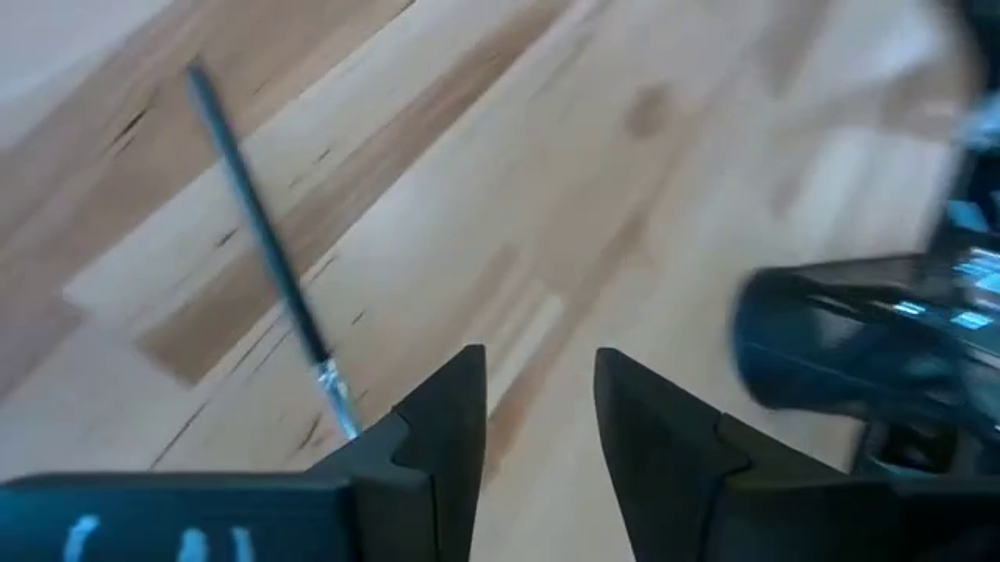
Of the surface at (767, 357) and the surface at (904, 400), the surface at (767, 357) is lower.
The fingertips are 3.6 in off the table.
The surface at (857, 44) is 0.0 in above the table.
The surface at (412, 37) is 0.0 in above the table.
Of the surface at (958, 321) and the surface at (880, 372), the surface at (958, 321) is higher.
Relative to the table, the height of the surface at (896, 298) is 3.1 in.
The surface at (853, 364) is 2.3 in above the table.
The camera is 7.2 in above the table.
